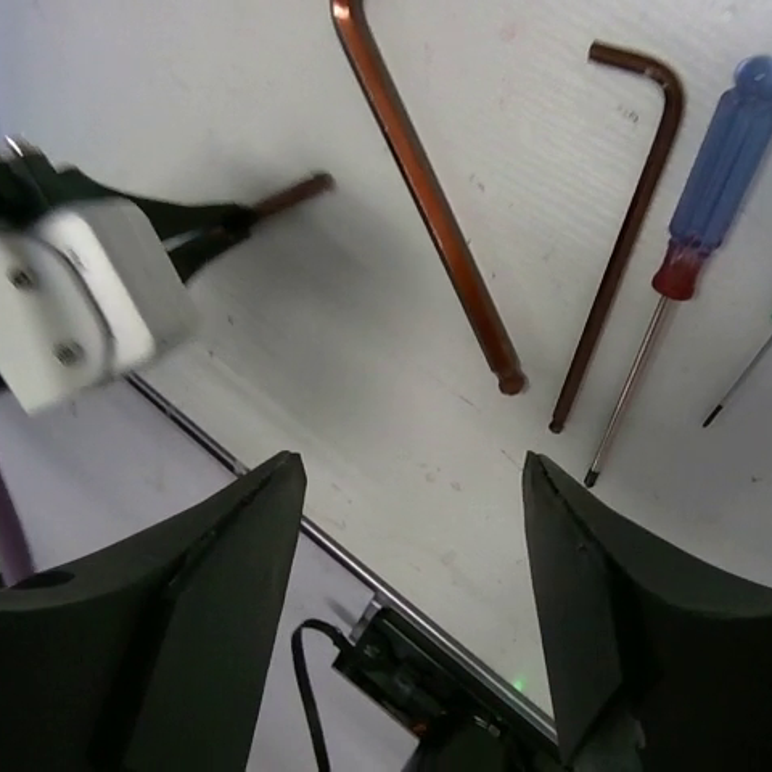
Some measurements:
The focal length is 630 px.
> From the wrist camera's view, which side of the blue-handled screwdriver near column 748, row 113 faces toward the gripper: right or left?
left
> Reading the image from right to left, which do you come to first, the long hex key near column 468, row 280 or the blue-handled screwdriver near column 748, row 113?
the blue-handled screwdriver
> Sweeping your gaze down the frame from its upper edge, which would you notice first, the long hex key near column 468, row 280 or the blue-handled screwdriver near column 748, row 113?
the blue-handled screwdriver
